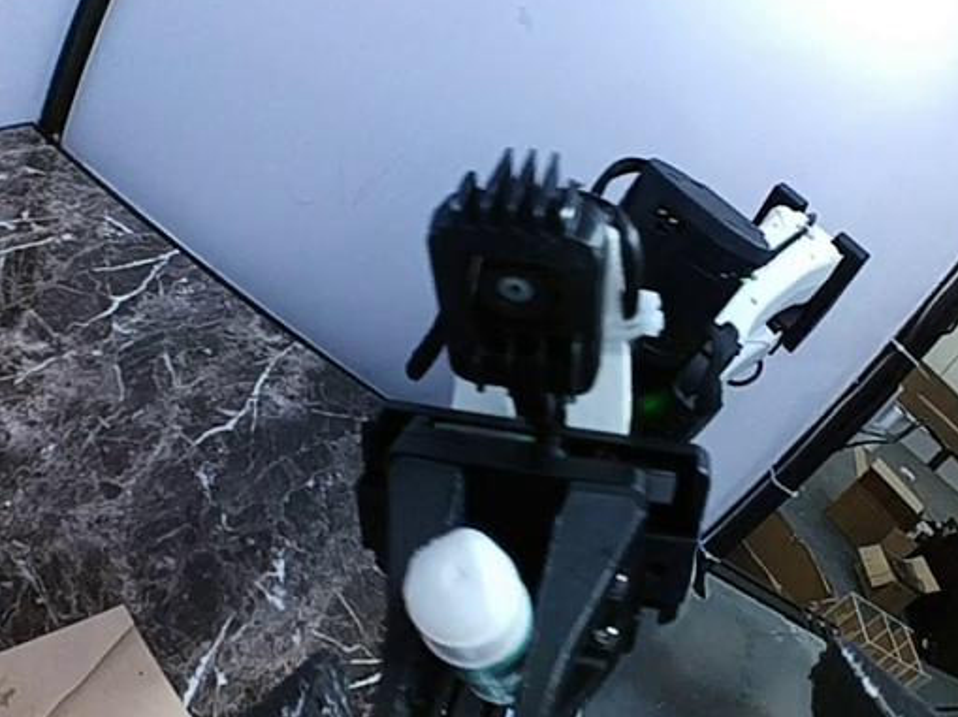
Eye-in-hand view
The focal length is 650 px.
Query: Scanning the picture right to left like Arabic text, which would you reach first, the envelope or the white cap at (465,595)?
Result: The white cap.
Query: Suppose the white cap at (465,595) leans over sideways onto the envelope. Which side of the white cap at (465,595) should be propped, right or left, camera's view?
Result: Left.
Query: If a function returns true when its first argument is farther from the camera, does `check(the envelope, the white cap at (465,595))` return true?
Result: Yes.
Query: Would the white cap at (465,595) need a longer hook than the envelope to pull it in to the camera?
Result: No.
